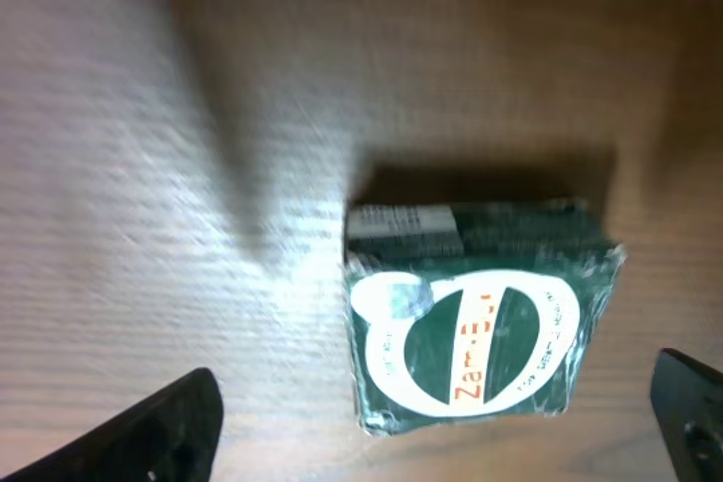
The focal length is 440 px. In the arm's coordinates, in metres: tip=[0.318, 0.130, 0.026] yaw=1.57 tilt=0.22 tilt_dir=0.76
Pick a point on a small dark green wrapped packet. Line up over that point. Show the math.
Small dark green wrapped packet: pixel (484, 322)
Spot straight below the gripper: (415, 347)
Offset right in the image ≈ 0.017 m
Offset up in the image ≈ 0.007 m
Image right, in the arm's axes = (cos(yaw), sin(yaw)) = (cos(1.57), sin(1.57)) = (0.001, 1.000)
Image up, in the arm's axes = (-sin(yaw), cos(yaw)) = (-1.000, 0.001)
Move = offset right × image right + offset up × image up = 0.017 × (0.001, 1.000) + 0.007 × (-1.000, 0.001) = (-0.007, 0.017) m
New position = tip + move = (0.318, 0.130) + (-0.007, 0.017) = (0.311, 0.147) m
Length of the move = √((-0.007)² + 0.017²) = 0.018 m
Lined up already (within 0.02 m)? 0.018 < 0.02, so yes
